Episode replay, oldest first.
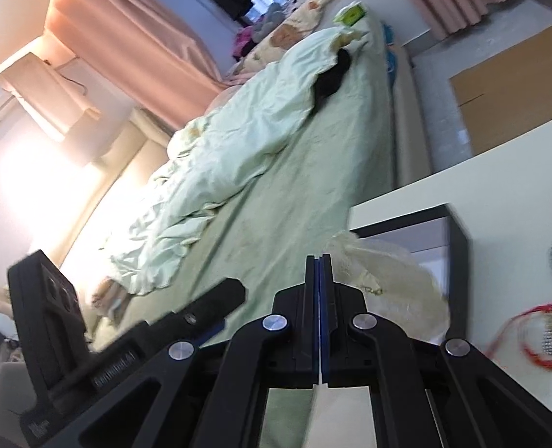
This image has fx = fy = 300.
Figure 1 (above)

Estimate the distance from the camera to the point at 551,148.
Around 7.3 in
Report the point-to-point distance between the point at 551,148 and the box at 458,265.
Around 6.3 in
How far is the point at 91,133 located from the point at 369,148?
Around 89.9 in
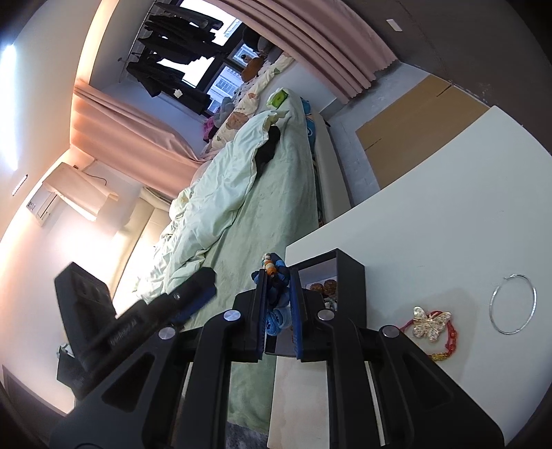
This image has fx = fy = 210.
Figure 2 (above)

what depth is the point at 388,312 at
Around 7.4 in
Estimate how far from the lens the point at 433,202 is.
Around 7.9 in
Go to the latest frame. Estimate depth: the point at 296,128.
Around 34.1 in
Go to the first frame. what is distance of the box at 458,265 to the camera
Around 7.5 in
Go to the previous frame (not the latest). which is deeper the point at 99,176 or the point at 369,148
The point at 99,176
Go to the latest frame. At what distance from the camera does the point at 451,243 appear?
Around 6.3 in
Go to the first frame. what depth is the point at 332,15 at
Around 53.1 in
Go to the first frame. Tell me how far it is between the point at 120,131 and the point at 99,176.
Around 18.7 in
